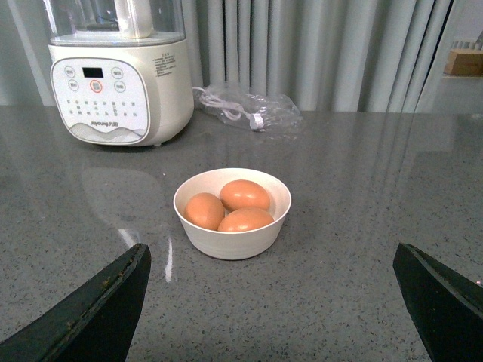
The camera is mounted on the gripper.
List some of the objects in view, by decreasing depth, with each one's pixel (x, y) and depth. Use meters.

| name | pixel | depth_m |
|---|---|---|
| white power cable | [233, 111] | 0.641 |
| clear plastic bag | [234, 105] | 0.638 |
| white kitchen appliance | [120, 73] | 0.422 |
| brown egg | [235, 194] | 0.321 |
| brown egg | [205, 210] | 0.291 |
| brown egg | [244, 219] | 0.275 |
| white bowl | [216, 244] | 0.270 |

